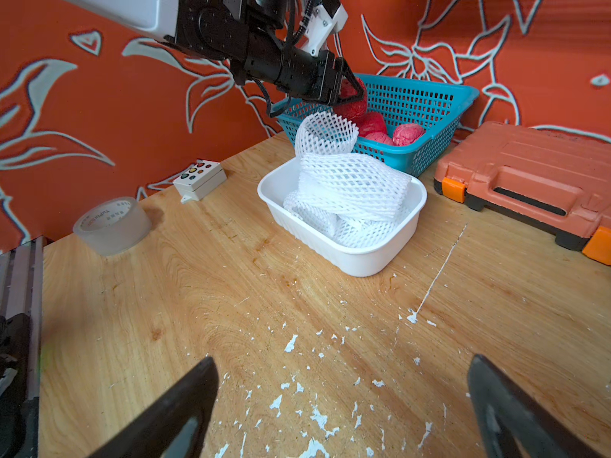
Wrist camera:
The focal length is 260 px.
- What distance along the pointing axis separates the jaws from the white tray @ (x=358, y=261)?
Options: 41.3 cm | 28.2 cm | 19.3 cm
- 19.3 cm
- What's the approach-axis offset to the orange tool case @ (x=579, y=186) from the fingertips?
Options: 25.4 cm | 13.2 cm
- 25.4 cm
- Does the end effector need a leftward or rightward shift to align with the orange tool case?
Options: right | left
- right
- For alignment with the white tray, would you move the gripper left or right?
Options: left | right
- right
